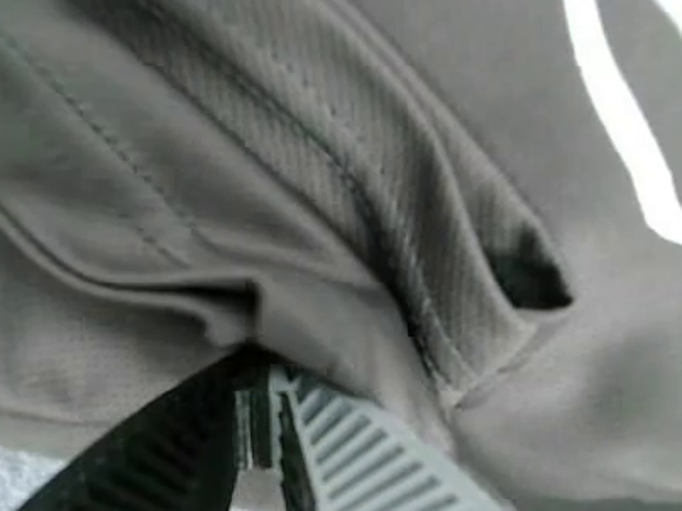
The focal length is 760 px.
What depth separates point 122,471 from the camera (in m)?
0.095

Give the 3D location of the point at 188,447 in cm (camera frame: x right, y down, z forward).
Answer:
(-2.1, 2.6, 10.3)

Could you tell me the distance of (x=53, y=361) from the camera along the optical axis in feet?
0.430

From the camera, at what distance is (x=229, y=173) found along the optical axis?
125 millimetres

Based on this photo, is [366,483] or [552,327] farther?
[552,327]

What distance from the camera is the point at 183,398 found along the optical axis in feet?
0.368

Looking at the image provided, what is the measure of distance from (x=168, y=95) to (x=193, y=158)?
11 millimetres

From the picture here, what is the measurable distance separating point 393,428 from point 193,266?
45 millimetres

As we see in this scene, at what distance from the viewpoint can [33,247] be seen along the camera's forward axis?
0.128 m

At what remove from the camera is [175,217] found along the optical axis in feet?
0.418

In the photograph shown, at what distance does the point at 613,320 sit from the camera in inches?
5.41

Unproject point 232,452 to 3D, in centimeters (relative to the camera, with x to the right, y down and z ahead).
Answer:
(-1.7, 3.0, 11.6)

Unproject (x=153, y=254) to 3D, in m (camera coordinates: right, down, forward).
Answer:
(-0.032, 0.000, 0.128)

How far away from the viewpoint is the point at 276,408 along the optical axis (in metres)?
0.116

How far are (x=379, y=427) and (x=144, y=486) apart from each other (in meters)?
0.032

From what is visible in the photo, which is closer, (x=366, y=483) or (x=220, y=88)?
(x=366, y=483)

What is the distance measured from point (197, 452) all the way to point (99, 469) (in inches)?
0.54

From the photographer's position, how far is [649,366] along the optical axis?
140mm

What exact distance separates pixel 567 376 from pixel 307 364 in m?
0.050

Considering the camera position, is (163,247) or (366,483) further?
(163,247)
